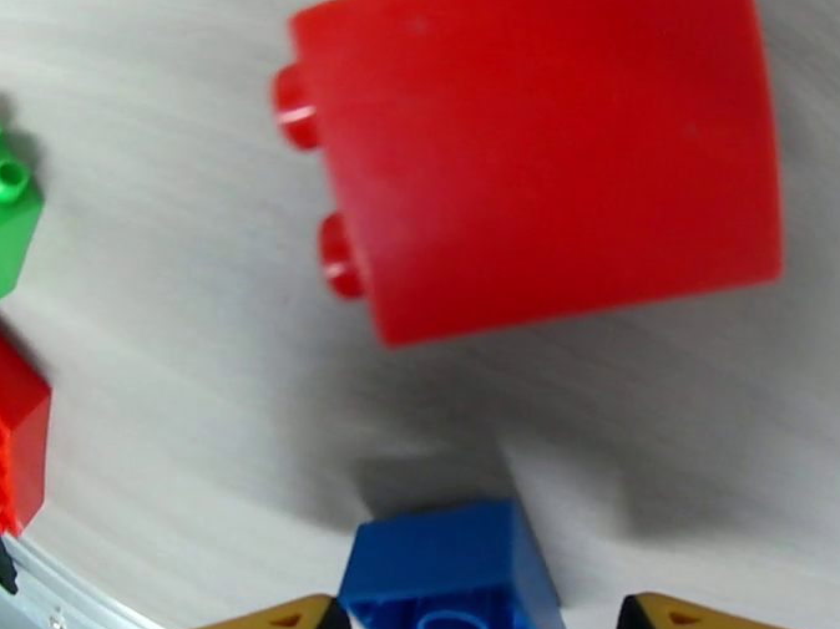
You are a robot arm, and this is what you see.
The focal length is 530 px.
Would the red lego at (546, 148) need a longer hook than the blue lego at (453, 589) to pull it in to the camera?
no
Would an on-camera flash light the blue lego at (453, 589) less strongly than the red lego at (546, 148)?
yes
